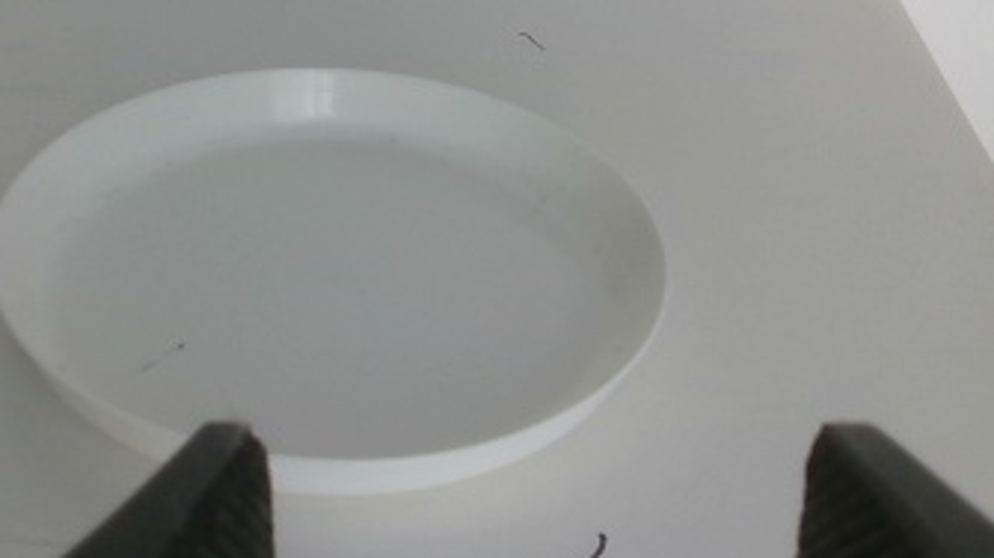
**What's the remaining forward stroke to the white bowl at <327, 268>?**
10 inches

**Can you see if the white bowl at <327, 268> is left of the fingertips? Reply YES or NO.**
YES

